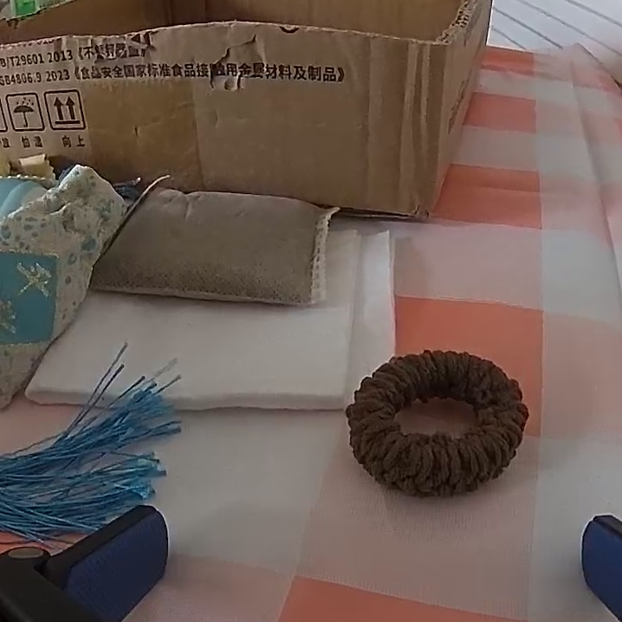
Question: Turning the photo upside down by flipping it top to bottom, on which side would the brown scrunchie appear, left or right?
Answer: right

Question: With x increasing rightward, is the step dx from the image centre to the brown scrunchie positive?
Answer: yes

